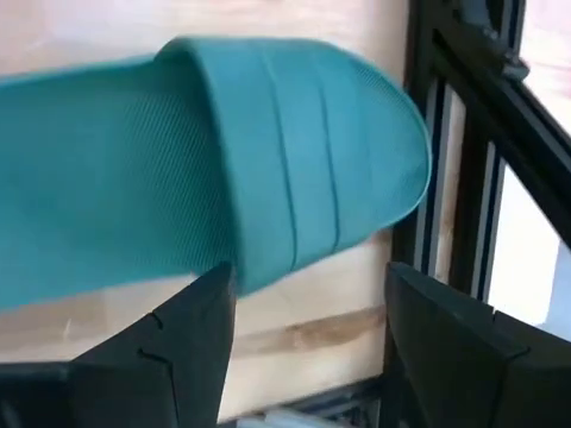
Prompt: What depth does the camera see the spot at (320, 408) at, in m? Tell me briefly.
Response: About 0.260 m.

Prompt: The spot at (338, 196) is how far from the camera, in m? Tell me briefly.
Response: 0.165 m, roughly.

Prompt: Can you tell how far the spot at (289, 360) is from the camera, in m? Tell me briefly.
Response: Roughly 0.243 m.

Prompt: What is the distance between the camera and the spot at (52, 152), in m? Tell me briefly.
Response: Around 0.145 m.

